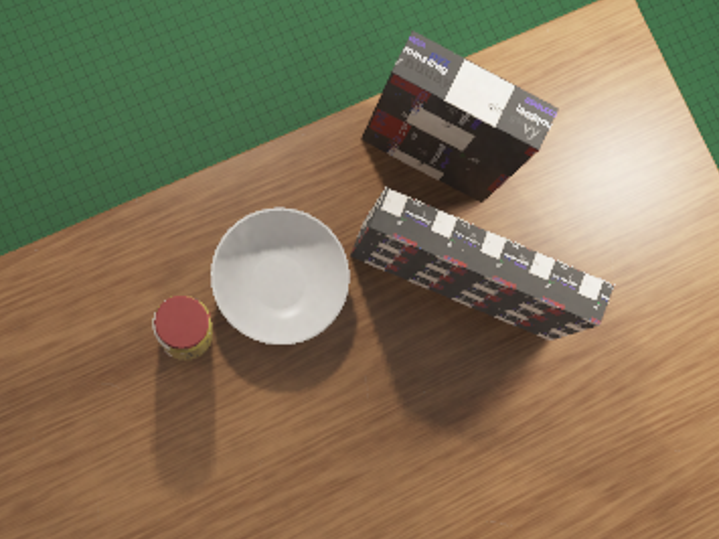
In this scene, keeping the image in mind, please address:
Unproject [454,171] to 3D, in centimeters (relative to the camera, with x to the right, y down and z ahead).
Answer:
(12.5, -12.9, 140.0)

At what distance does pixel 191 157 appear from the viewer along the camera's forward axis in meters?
2.176

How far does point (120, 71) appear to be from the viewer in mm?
2185

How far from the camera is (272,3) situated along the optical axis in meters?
2.251

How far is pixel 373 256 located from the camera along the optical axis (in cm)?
137.6

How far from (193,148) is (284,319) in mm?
875

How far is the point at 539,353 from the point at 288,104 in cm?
98.5

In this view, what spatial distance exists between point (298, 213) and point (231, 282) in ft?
0.416

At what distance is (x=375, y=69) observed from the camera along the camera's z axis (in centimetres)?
225.7

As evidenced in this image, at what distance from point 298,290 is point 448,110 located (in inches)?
13.28

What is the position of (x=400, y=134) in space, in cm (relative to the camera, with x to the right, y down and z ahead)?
(5.2, -17.3, 136.9)

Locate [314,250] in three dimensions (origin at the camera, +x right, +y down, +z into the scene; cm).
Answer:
(-6.0, -2.6, 140.9)

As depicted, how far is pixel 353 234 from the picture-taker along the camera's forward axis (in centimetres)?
143.7

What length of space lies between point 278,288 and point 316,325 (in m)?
0.078

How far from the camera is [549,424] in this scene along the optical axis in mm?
1430

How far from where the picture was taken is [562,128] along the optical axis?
150.1 cm

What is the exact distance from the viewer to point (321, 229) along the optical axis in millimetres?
1386
